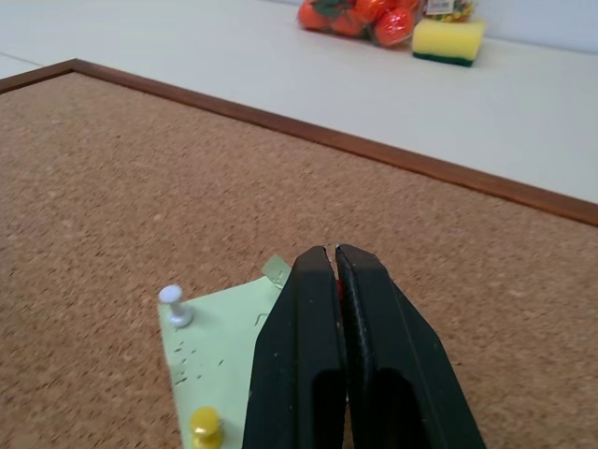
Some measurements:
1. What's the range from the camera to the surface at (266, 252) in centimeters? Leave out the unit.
14.3
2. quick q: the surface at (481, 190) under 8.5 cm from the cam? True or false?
false
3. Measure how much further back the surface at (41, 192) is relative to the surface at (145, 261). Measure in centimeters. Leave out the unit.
2.9
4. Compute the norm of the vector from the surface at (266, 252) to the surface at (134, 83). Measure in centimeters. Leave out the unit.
19.5
